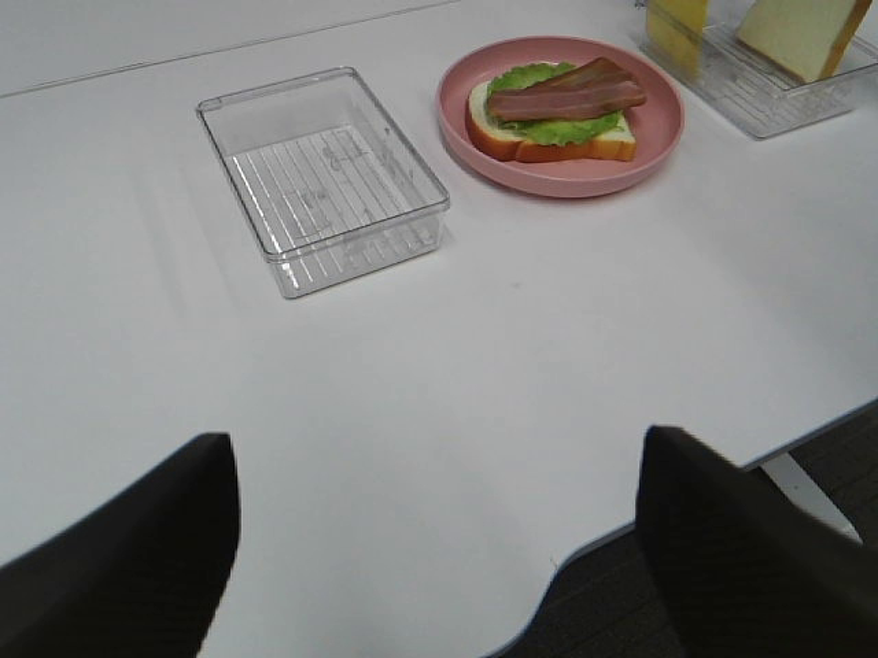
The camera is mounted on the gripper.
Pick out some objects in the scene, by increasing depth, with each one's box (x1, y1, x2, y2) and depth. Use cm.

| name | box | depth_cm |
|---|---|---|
| clear plastic basket | [198, 67, 450, 297] | 54.5 |
| green lettuce leaf | [488, 62, 621, 145] | 55.5 |
| bread slice | [465, 81, 637, 163] | 56.0 |
| bacon slice | [487, 58, 646, 121] | 57.1 |
| clear plastic basket | [638, 0, 878, 138] | 57.7 |
| pink plate | [436, 36, 683, 197] | 58.3 |
| bread slice | [737, 0, 871, 82] | 62.9 |

